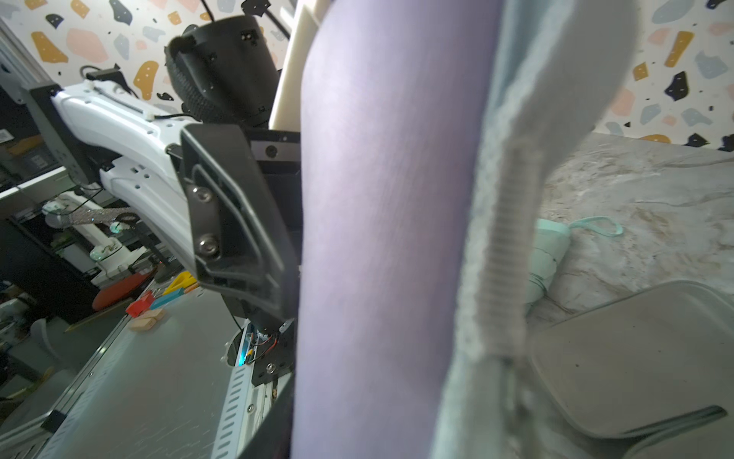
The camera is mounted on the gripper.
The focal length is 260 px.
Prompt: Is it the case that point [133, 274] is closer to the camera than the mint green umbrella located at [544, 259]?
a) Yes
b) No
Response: b)

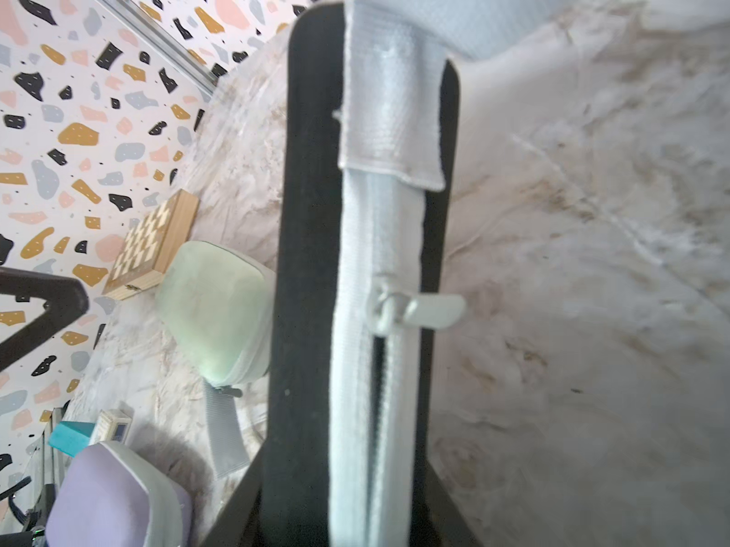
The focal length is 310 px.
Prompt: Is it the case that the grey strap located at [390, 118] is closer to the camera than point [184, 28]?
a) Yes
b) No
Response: a)

